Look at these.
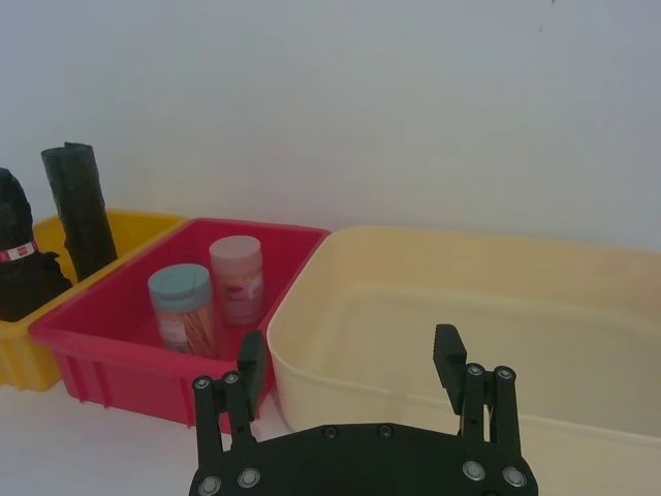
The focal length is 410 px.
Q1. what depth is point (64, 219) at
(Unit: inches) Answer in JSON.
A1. {"value_in": 17.5}

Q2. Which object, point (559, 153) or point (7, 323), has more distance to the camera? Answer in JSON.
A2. {"value": "point (559, 153)"}

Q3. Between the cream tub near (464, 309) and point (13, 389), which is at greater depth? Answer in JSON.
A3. {"value": "cream tub near (464, 309)"}

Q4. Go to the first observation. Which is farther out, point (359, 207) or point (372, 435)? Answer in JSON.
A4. {"value": "point (359, 207)"}

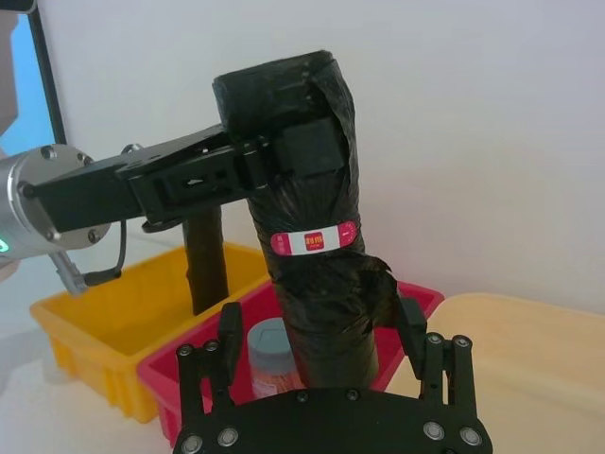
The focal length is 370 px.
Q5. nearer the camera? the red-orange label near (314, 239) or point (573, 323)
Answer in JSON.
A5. {"value": "red-orange label near (314, 239)"}

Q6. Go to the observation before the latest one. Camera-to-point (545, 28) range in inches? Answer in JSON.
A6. {"value_in": 16.2}

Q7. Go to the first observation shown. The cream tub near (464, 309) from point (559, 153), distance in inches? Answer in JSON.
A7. {"value_in": 8.1}

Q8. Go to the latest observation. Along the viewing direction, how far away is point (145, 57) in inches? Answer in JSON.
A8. {"value_in": 25.2}

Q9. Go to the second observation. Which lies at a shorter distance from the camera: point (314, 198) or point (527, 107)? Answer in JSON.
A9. {"value": "point (314, 198)"}

